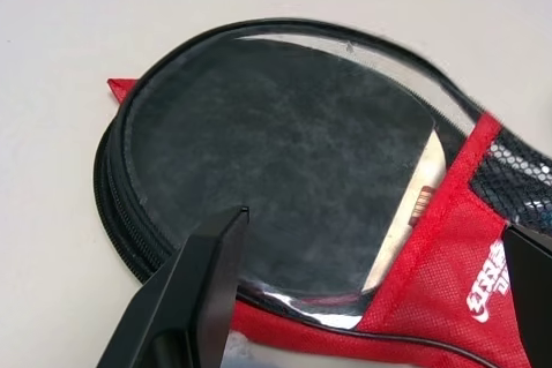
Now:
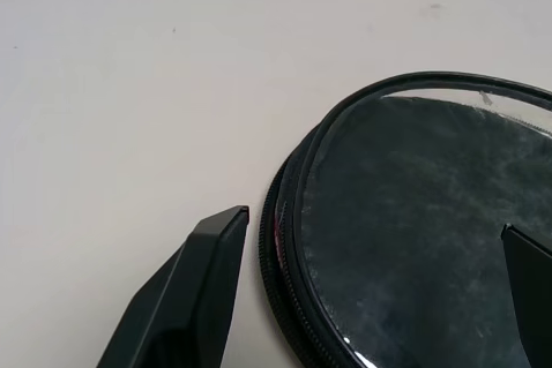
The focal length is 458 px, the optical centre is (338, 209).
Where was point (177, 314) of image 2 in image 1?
on the gripper
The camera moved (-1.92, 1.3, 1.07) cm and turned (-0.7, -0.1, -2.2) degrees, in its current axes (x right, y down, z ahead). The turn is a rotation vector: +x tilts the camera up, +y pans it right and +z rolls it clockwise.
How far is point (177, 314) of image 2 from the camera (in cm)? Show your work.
Match in image 1: it moves with the camera, so can't triangulate
Depth ≈ 8.0 cm
